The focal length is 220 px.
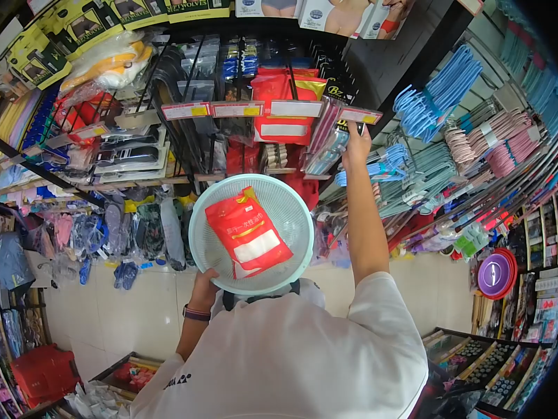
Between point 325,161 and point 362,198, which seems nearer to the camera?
point 362,198

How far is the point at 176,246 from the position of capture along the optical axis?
1.043 metres

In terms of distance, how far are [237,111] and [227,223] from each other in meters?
0.322

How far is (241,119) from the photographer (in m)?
0.564

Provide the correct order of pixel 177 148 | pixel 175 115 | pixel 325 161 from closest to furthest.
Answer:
pixel 175 115 < pixel 325 161 < pixel 177 148

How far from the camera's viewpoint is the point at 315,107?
0.374 m

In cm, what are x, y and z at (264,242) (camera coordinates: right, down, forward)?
(-3.9, 9.0, 58.3)

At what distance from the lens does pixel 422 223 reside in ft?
3.856

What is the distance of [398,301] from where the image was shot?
0.920 ft

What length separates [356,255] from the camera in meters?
0.416

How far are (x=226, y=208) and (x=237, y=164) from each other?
0.214 metres

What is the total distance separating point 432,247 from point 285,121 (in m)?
1.276

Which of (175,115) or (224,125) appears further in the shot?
(224,125)

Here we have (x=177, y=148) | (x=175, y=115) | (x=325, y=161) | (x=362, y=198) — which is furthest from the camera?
(x=177, y=148)

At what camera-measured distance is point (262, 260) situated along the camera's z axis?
0.574 meters

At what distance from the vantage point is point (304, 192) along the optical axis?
791 millimetres

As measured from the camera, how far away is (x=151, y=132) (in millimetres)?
580

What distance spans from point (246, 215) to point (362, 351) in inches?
18.55

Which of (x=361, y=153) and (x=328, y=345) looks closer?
(x=328, y=345)

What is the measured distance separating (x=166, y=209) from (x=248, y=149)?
59.5 cm

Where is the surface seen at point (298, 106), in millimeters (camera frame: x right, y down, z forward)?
(39, -195, 372)

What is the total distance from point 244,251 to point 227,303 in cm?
14.9

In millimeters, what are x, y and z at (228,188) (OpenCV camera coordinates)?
(-143, -60, 592)
